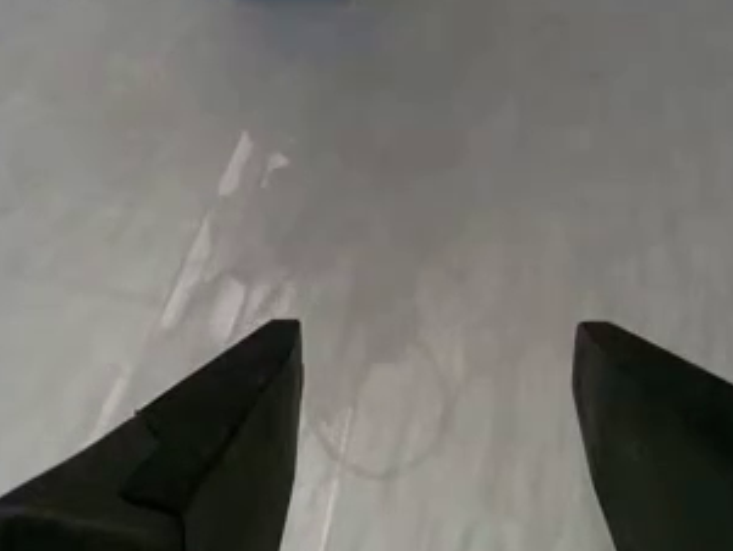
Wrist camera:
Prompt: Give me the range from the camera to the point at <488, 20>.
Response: about 36.5 cm

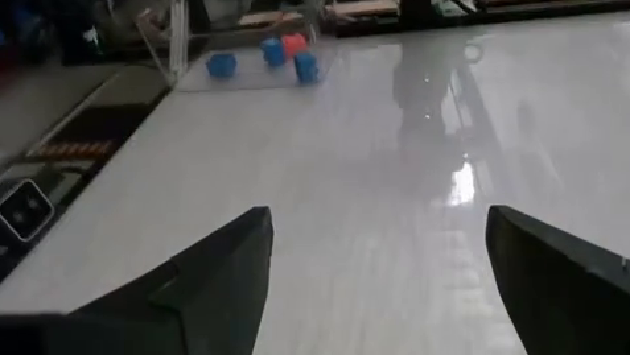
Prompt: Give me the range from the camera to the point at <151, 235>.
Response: about 38.3 cm

